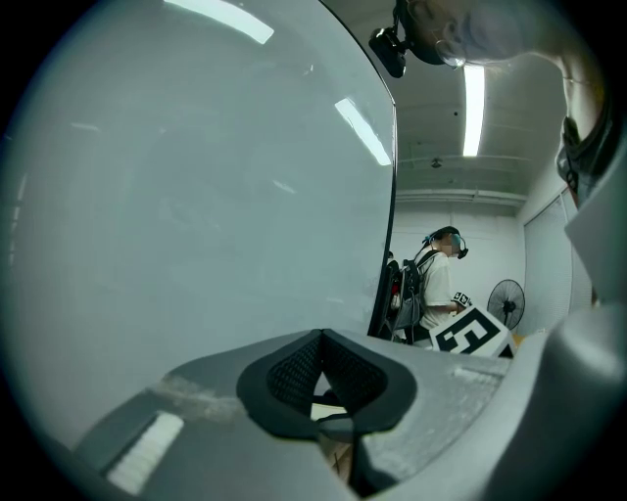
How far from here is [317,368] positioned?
3.52 inches

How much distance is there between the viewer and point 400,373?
0.156ft

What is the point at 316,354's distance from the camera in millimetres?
90

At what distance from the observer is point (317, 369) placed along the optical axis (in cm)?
8.9

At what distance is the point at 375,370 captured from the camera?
0.054 m

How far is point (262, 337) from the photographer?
14.5 centimetres

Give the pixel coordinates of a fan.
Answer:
[505,298]

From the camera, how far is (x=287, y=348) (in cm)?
7.3

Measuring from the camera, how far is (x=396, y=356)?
0.201 ft
